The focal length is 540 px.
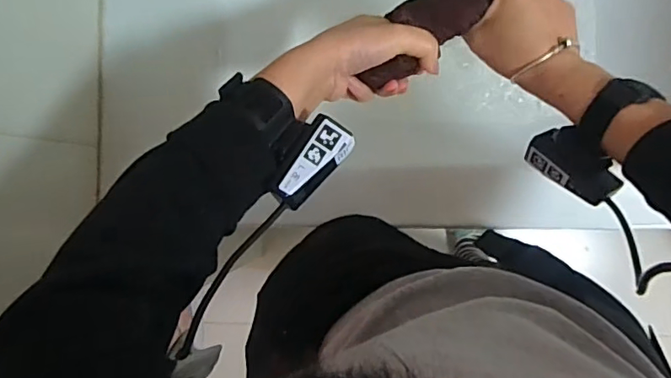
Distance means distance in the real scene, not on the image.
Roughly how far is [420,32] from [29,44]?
1.190 feet

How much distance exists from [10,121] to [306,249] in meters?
0.302

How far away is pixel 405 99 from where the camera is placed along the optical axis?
697 millimetres

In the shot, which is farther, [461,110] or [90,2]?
[461,110]

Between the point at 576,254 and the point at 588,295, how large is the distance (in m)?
0.063

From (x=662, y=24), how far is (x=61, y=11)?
635 mm

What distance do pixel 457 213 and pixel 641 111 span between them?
0.238 meters

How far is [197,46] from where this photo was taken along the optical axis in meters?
0.604

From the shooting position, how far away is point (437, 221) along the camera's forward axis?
0.595m

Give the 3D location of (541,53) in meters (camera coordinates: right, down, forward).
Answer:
(0.163, -0.107, 0.425)

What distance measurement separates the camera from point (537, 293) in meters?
0.418

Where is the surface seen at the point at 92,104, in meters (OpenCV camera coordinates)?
(-0.269, -0.094, 0.580)

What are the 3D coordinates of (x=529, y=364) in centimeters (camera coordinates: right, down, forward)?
(9.7, 8.7, 27.8)

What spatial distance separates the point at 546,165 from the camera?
436 mm

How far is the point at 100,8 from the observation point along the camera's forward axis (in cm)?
59.0

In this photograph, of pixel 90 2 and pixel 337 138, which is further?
pixel 90 2

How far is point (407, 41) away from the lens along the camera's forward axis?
1.374ft

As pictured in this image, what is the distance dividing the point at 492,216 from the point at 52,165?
45.3 cm

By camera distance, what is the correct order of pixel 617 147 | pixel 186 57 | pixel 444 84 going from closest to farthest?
pixel 617 147, pixel 186 57, pixel 444 84

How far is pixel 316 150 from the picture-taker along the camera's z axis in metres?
0.382

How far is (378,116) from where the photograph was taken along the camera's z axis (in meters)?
0.702

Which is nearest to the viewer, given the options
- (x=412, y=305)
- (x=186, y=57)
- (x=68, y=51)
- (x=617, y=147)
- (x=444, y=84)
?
(x=617, y=147)

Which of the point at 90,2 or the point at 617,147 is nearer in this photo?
the point at 617,147
